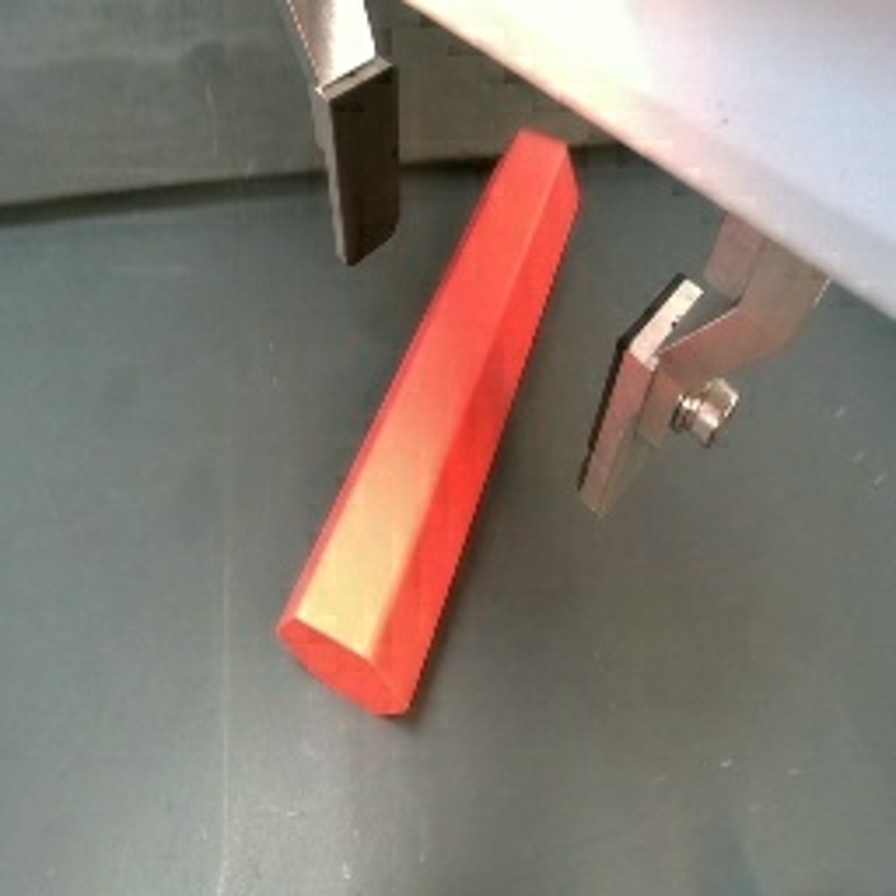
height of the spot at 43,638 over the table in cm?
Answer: It's 0.0cm up.
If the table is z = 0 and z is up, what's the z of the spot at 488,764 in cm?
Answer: It's 0.0cm up.
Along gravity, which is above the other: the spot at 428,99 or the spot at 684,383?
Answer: It's the spot at 684,383.
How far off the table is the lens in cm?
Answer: The camera is at 13.4cm.
